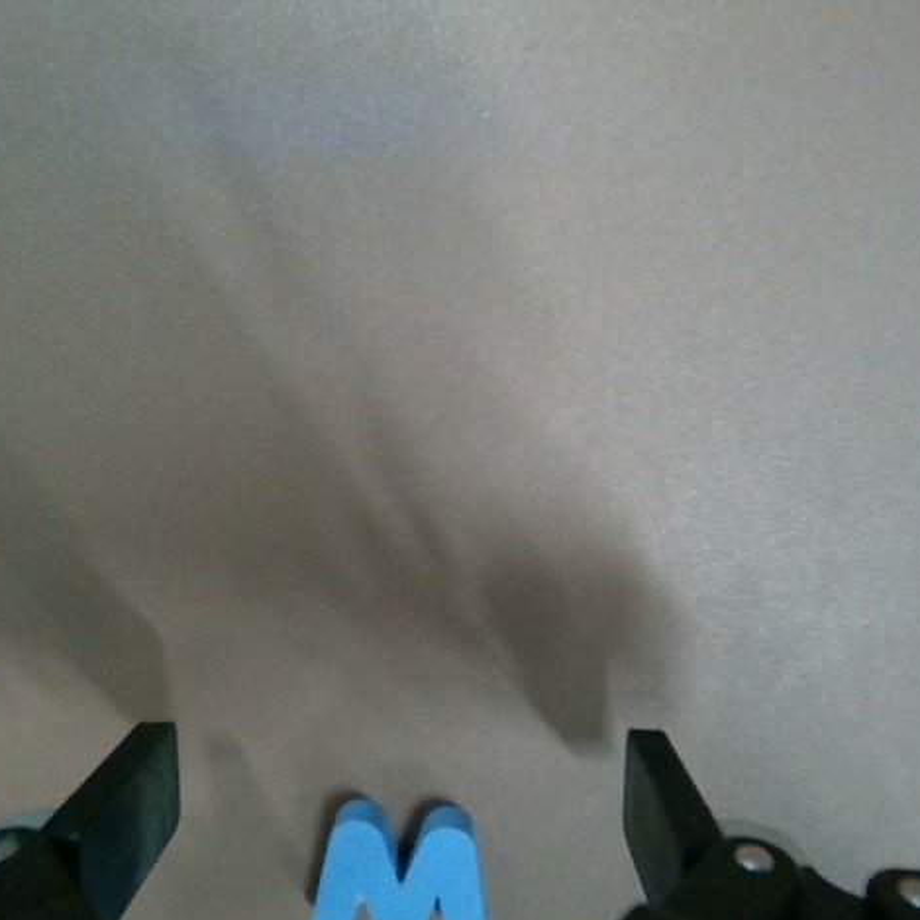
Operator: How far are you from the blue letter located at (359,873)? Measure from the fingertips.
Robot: about 2.4 centimetres
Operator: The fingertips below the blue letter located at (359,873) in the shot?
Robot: no
